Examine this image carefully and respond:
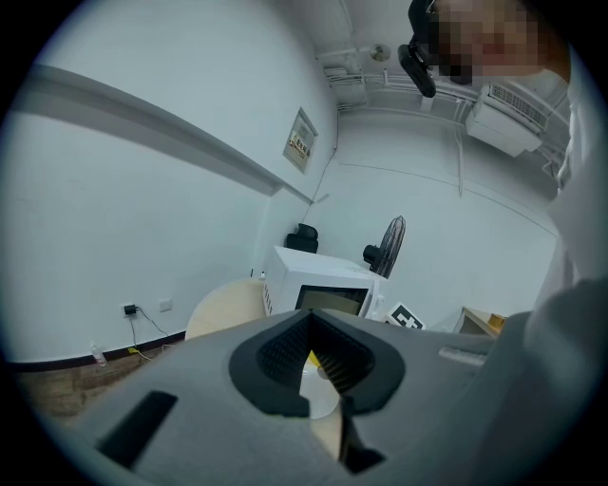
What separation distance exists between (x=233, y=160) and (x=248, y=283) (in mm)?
853

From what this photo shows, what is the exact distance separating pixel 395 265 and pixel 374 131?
1.829 metres

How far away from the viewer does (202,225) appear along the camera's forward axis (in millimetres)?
850

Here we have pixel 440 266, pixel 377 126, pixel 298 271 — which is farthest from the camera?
pixel 377 126

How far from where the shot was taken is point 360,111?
167.3 cm

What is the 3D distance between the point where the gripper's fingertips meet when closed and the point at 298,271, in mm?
262

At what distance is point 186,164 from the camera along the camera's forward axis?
63.8cm

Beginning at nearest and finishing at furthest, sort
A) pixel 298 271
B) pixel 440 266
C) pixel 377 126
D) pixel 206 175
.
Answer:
pixel 298 271 < pixel 206 175 < pixel 440 266 < pixel 377 126

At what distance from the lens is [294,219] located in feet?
5.429

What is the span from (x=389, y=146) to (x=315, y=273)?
207.2 centimetres

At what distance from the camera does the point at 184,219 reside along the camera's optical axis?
2.399ft

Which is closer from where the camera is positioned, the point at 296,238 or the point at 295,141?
the point at 295,141

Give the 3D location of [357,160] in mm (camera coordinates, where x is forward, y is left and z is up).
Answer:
(1725, -677, 1077)

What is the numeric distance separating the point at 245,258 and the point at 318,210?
3.686ft

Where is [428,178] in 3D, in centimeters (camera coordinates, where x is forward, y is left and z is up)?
(135.5, -147.9, 75.6)

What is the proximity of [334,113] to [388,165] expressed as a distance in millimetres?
1078

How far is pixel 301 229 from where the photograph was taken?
1.632m

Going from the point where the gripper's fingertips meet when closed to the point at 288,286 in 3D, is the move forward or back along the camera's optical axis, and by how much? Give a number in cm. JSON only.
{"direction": "forward", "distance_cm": 25.9}

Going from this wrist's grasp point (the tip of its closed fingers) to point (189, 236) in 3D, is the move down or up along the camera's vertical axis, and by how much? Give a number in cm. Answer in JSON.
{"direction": "up", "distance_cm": 8.0}

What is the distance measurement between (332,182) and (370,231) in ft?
2.697

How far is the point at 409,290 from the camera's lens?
141.6 centimetres

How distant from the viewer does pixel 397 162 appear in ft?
4.970

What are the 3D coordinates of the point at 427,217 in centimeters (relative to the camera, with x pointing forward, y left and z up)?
(137.4, -139.0, 26.9)

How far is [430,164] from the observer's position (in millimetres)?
1337

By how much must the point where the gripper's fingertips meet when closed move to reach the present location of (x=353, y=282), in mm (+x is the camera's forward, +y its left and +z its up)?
(334, -144, -82)

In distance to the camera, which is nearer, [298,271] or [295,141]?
[298,271]

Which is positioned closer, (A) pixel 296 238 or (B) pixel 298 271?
(B) pixel 298 271
